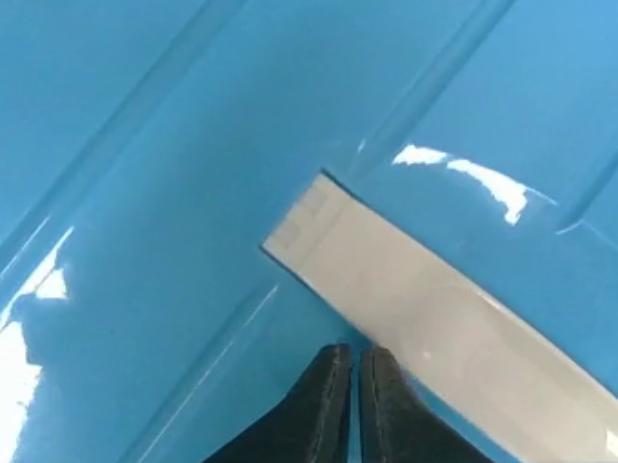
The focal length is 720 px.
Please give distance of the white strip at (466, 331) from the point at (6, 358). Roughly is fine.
That's roughly 0.09 m.
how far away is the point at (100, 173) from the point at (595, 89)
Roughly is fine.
Straight line: 0.10 m.
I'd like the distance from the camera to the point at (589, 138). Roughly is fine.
Around 0.15 m.
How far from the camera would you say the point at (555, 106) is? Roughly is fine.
The camera is 0.14 m from the point at (555, 106).
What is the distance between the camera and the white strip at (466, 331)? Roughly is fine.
Somewhere near 0.14 m.
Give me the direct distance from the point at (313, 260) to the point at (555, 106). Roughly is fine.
0.06 m or so.
